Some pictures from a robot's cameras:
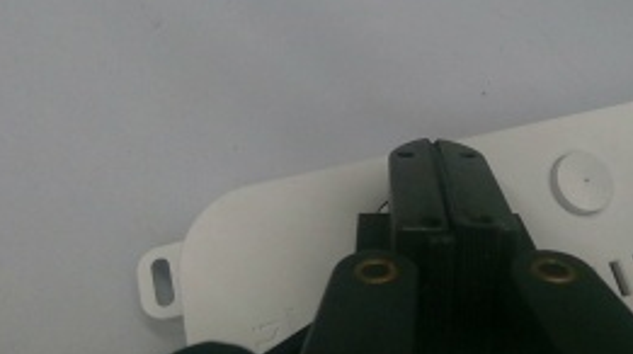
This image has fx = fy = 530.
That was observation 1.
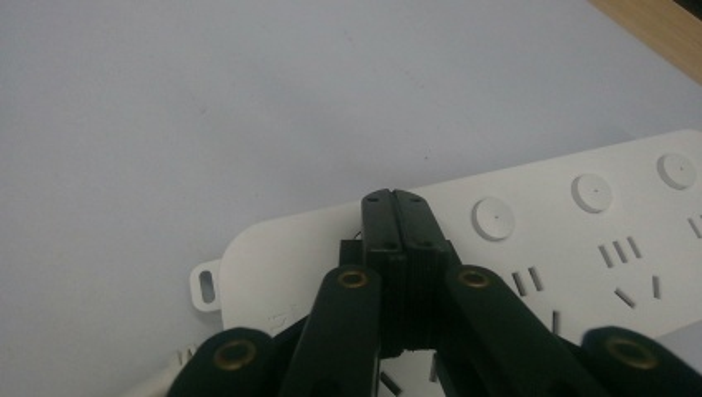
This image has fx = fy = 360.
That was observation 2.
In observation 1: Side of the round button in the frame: right.
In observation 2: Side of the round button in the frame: right.
